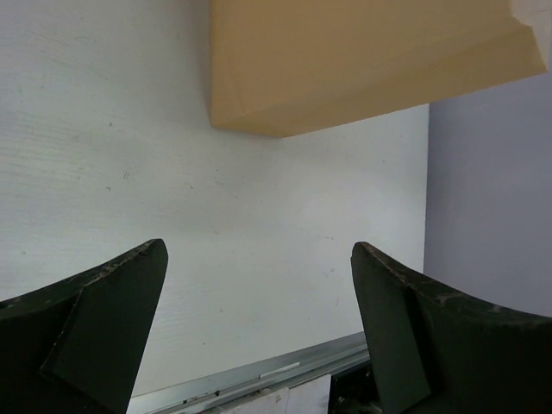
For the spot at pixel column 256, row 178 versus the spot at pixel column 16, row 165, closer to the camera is the spot at pixel column 16, row 165.
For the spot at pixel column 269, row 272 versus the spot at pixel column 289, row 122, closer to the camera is the spot at pixel column 289, row 122.
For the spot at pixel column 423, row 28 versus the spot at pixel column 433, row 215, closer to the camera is the spot at pixel column 423, row 28.
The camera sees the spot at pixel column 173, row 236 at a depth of 33.5 cm.
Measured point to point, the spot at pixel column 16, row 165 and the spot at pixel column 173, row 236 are 14.0 cm apart.
